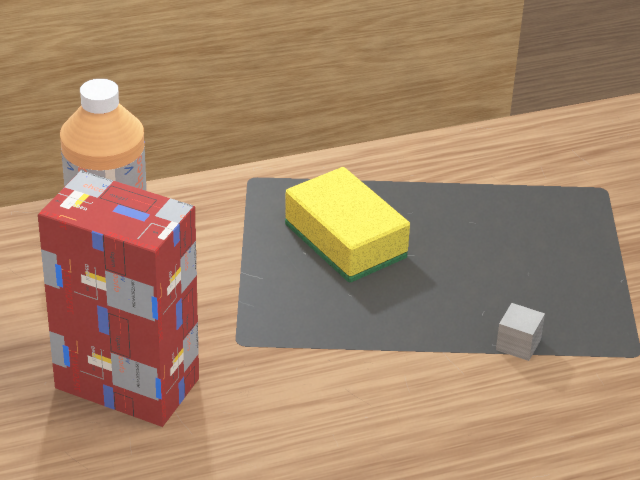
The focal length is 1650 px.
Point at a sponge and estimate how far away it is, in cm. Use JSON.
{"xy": [347, 224], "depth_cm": 134.2}
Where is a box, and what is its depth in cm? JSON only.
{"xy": [121, 296], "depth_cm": 114.5}
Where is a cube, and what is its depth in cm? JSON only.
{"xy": [520, 331], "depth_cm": 126.4}
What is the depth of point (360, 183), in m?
1.39
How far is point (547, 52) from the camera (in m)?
3.09
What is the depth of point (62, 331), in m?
1.20
